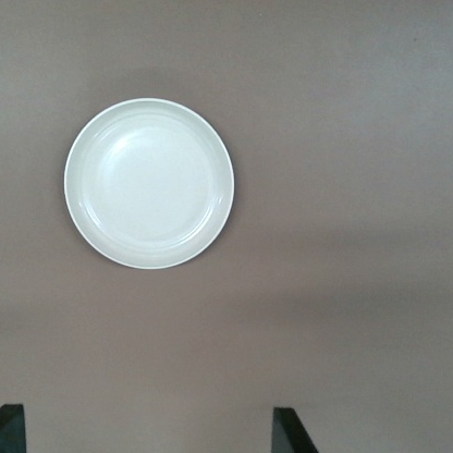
[request] What horizontal-and-vertical displacement aligns the gripper with the beige plate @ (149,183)?
[reply] 2.3 centimetres left; 11.5 centimetres up
[request] Would a 10 centimetres advance of the TCP along its approach vector fall short of the beige plate? Answer yes or no.
[reply] yes
